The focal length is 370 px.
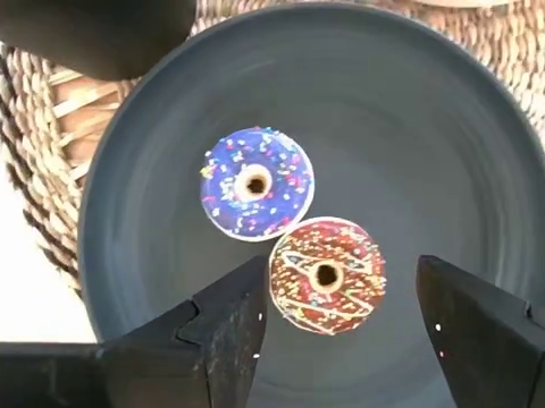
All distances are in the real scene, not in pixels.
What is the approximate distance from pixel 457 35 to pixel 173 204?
6.27 inches

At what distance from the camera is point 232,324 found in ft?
0.231

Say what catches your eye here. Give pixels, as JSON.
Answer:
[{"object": "brown sprinkled ring donut", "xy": [327, 275]}]

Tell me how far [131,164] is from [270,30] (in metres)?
0.084

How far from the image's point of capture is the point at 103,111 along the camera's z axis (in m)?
0.190

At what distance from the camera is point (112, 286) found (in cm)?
15.2

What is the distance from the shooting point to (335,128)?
0.168m

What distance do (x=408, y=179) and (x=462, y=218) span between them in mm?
29

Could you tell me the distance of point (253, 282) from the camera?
85mm

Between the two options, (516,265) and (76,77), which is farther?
(76,77)

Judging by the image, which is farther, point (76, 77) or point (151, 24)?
point (76, 77)

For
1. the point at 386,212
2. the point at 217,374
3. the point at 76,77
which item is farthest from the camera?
the point at 76,77

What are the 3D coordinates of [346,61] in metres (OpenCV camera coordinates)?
(0.034, -0.064, 0.164)

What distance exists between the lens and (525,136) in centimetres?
14.3

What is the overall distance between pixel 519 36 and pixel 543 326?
0.172 m

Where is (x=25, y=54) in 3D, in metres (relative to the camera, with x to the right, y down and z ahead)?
(-0.127, -0.077, 0.198)

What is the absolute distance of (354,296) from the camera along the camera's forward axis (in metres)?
0.145

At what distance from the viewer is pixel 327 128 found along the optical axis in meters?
0.169
